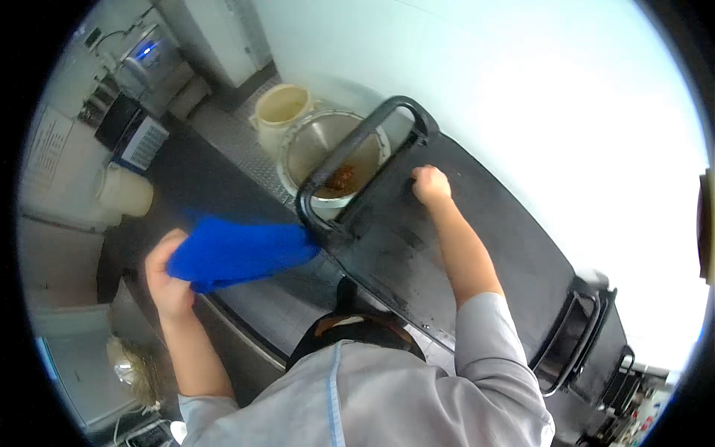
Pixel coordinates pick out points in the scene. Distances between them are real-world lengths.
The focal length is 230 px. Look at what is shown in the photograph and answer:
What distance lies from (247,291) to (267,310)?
0.174m

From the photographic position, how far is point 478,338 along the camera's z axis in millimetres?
251

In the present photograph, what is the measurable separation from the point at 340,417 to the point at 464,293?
285mm

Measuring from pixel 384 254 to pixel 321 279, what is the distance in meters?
0.866

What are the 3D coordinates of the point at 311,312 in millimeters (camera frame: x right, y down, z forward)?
(-349, 559, 1339)

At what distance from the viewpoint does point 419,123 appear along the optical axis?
603 mm

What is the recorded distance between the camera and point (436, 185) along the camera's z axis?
1.600ft

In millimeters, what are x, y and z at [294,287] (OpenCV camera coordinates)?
(-424, 377, 1269)

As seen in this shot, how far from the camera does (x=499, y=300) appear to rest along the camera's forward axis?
0.963 ft

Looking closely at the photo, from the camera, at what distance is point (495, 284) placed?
336 millimetres

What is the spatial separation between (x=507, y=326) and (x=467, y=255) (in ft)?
0.495

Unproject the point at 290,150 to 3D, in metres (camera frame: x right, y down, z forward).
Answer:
(-0.270, -0.259, 0.753)

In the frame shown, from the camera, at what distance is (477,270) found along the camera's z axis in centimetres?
35.6

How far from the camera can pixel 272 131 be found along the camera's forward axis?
2.737 ft

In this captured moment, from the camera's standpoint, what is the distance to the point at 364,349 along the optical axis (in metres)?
0.331

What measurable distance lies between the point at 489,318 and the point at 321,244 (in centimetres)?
41.8

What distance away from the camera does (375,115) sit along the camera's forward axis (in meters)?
0.522
